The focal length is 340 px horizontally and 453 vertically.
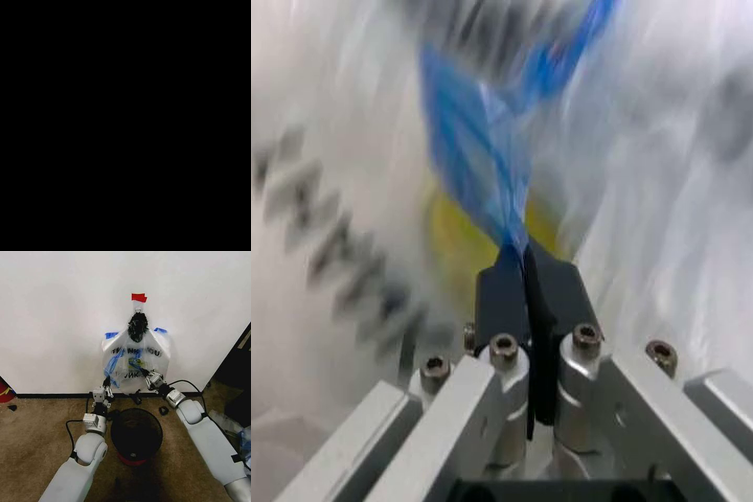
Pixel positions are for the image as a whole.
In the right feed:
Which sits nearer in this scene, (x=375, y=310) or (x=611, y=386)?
(x=611, y=386)

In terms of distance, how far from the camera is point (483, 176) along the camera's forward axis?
14.0cm

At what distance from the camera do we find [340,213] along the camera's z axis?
8.94 inches

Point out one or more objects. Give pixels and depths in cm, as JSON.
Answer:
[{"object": "blue handle strip", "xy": [477, 146], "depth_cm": 13.9}]

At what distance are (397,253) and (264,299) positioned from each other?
90mm

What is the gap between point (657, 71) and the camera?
149 mm

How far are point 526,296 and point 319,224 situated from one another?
174mm

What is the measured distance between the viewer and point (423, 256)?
216 millimetres

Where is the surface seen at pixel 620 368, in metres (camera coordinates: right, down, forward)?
(0.026, 0.019, 0.076)

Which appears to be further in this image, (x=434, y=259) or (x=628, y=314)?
(x=434, y=259)

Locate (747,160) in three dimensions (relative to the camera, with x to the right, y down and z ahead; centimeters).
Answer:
(9.0, -2.5, 12.8)

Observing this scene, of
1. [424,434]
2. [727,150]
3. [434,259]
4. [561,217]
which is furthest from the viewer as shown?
[434,259]

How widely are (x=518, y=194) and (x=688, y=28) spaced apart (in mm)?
88

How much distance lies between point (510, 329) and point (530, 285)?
2.2 centimetres

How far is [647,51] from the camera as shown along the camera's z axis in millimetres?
150

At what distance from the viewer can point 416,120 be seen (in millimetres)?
221

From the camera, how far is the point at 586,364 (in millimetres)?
85

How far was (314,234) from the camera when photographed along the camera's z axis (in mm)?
223
